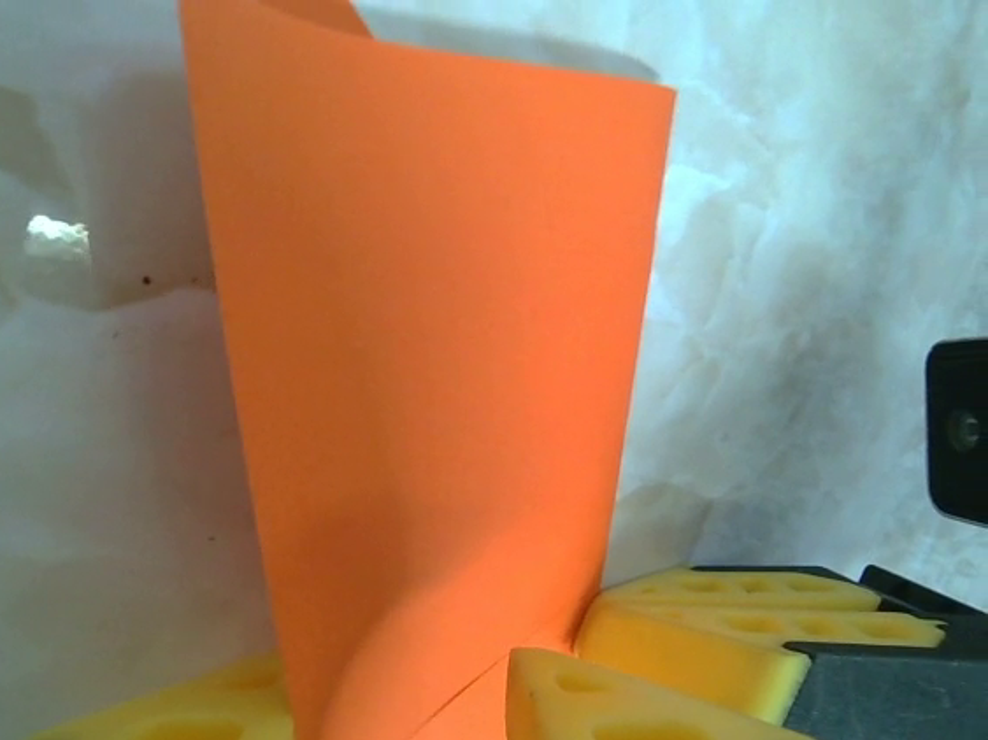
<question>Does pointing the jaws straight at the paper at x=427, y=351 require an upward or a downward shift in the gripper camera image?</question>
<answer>Up</answer>
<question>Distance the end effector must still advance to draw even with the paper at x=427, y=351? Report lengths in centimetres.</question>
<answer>1.8 centimetres</answer>
